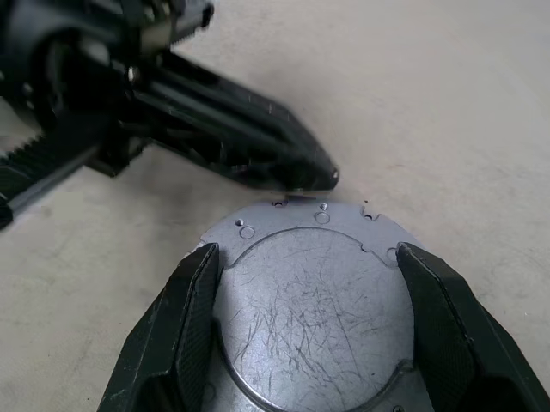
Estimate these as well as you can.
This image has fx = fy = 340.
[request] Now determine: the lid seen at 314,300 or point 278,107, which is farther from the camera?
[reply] Point 278,107
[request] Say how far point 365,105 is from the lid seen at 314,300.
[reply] Approximately 157 millimeters
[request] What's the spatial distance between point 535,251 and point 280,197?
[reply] Approximately 120 millimeters
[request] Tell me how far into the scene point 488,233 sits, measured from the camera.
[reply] Approximately 160 millimeters
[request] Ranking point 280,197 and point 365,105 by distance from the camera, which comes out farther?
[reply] Point 365,105
